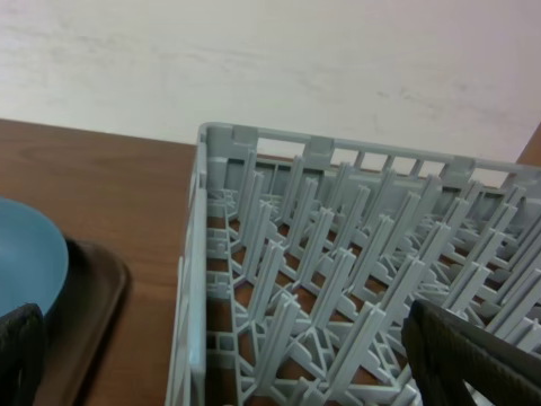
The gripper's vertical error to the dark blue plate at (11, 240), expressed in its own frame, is 9 centimetres down.
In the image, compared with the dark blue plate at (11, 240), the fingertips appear lower.
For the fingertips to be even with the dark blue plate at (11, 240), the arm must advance 20 centimetres.
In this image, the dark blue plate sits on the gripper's left.
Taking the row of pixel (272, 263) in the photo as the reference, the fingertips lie below it.
